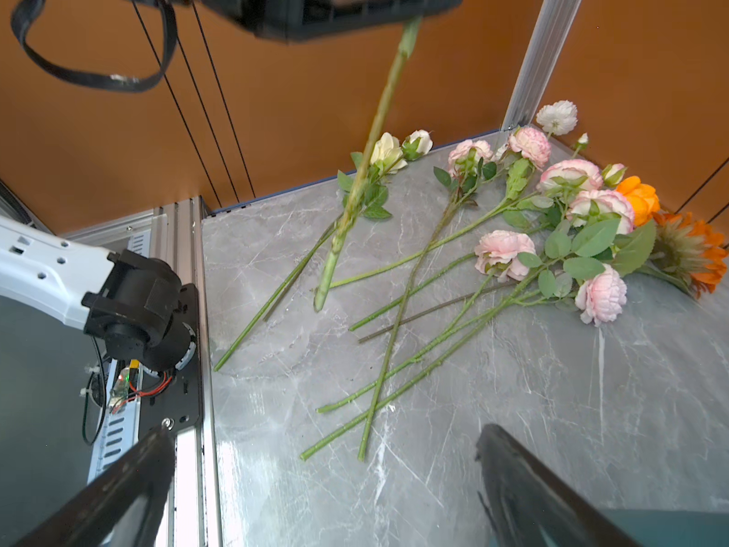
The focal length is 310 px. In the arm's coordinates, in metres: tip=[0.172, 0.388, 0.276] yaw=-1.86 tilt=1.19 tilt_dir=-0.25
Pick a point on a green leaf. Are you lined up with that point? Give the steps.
Green leaf: at (593, 240)
Where the gripper would land if lowered vertically: (348, 514)
Offset right in the image ≈ 0.311 m
Offset up in the image ≈ 0.238 m
Image right, in the arm's axes = (cos(yaw), sin(yaw)) = (cos(-1.86), sin(-1.86)) = (-0.285, -0.958)
Image up, in the arm's axes = (-sin(yaw), cos(yaw)) = (0.958, -0.285)
Move = offset right · image right + offset up · image up = 0.311 · (-0.285, -0.958) + 0.238 · (0.958, -0.285) = (0.139, -0.366) m
Target = tip + move = (0.172, 0.388) + (0.139, -0.366) = (0.311, 0.022) m
Distance to move = √(0.139² + (-0.366)²) = 0.392 m
Lined up (within 0.02 m)? 0.392 ≥ 0.02, so no
